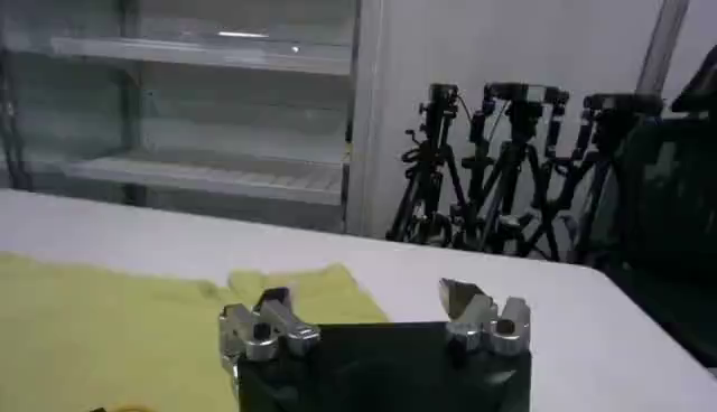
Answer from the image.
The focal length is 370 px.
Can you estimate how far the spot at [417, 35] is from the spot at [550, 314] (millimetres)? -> 1303 mm
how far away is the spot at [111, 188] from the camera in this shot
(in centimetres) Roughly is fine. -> 144 cm
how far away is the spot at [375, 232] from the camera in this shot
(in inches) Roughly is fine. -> 65 in
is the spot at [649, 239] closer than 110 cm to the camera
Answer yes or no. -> yes
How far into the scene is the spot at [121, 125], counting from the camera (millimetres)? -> 1437 mm
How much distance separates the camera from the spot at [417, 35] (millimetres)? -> 1449 mm
